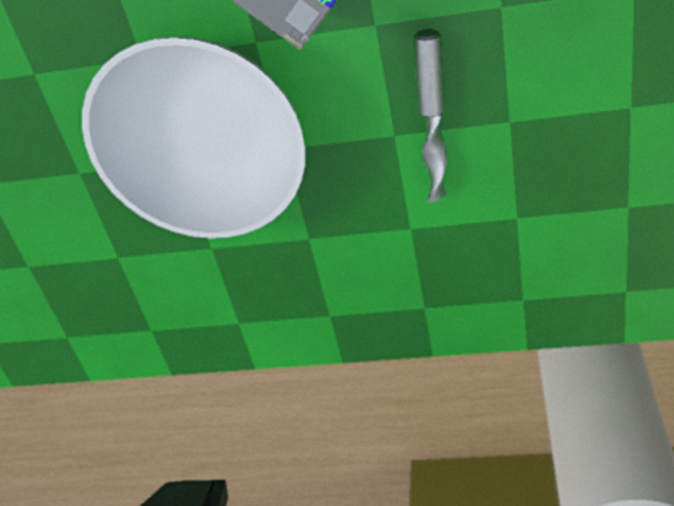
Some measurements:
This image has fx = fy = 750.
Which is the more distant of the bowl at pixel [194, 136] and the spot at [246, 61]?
the bowl at pixel [194, 136]
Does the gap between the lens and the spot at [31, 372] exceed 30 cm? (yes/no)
yes
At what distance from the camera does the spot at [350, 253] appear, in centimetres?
approx. 42.1 cm
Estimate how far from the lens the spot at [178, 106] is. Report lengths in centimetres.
approx. 37.4 cm
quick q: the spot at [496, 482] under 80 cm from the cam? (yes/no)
no
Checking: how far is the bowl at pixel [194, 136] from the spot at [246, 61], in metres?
approx. 0.070 m
